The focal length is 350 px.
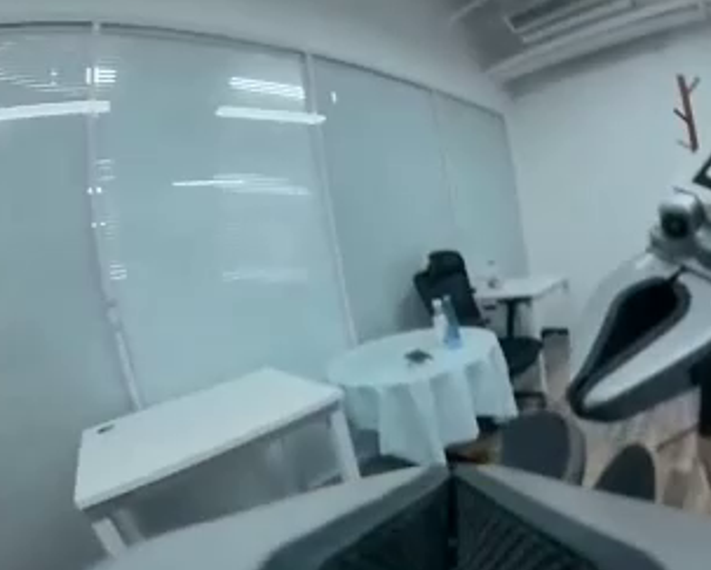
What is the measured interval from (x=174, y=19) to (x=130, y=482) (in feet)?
7.03

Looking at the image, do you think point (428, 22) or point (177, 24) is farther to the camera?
point (428, 22)

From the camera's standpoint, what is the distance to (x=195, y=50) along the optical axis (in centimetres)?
174.2

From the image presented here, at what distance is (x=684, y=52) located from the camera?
2.04 metres

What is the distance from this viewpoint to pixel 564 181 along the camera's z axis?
319.2cm

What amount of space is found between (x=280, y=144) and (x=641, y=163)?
10.294 feet

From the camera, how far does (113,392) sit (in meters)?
1.51

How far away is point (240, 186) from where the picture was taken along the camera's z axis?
1.91 meters

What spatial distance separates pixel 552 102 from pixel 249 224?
3332mm

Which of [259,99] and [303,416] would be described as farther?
[259,99]

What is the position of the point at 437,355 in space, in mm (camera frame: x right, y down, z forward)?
(377, 330, 1592)

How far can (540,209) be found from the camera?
3.44m

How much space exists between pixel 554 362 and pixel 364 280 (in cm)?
195.8

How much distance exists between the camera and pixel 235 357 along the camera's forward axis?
1851 mm

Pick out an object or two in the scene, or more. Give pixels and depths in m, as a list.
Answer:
- table (212,425): 1.196 m

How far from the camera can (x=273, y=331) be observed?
197.6 cm

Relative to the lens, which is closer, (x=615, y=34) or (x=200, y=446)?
(x=200, y=446)

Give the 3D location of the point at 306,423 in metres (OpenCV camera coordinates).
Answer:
(-0.183, 0.485, 1.210)
